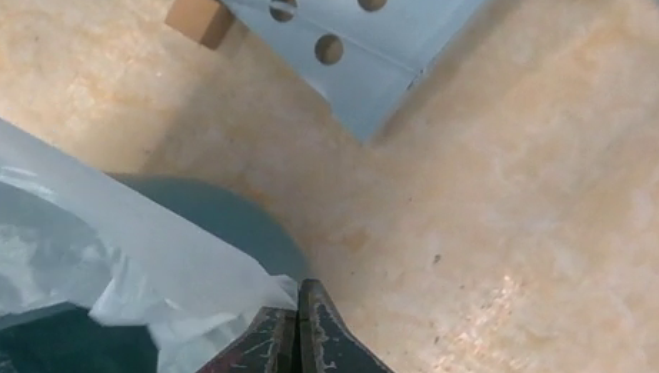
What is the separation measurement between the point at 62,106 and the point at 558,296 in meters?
0.381

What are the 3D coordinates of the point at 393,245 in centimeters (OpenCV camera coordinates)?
(4.4, 4.1, 42.9)

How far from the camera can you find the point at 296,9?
407 millimetres

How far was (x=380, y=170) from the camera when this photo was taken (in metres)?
0.428

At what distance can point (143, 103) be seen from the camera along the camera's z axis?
1.478 feet

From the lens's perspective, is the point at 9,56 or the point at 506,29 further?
the point at 9,56

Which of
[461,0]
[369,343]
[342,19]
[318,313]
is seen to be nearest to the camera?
[318,313]

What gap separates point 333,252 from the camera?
43.5 cm

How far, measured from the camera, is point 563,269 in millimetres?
413

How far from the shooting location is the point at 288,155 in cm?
43.6

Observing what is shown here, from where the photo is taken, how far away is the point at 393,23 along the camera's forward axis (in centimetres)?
38.5

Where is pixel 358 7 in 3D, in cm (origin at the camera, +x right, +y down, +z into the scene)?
(1.8, -11.2, 39.3)

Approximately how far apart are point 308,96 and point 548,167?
0.552 feet

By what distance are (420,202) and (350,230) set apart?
52 mm

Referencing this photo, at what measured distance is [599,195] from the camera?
407 millimetres

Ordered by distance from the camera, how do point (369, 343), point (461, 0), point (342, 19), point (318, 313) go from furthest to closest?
point (369, 343) → point (342, 19) → point (461, 0) → point (318, 313)

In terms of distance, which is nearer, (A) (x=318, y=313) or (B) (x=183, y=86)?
(A) (x=318, y=313)

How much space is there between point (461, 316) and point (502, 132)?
12.8 cm

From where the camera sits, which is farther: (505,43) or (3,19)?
(3,19)

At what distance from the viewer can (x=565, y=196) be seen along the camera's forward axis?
0.410 m

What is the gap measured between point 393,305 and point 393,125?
12.5 centimetres

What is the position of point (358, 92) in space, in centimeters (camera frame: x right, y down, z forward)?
(1.8, -6.0, 39.8)

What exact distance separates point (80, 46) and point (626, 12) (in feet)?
1.240
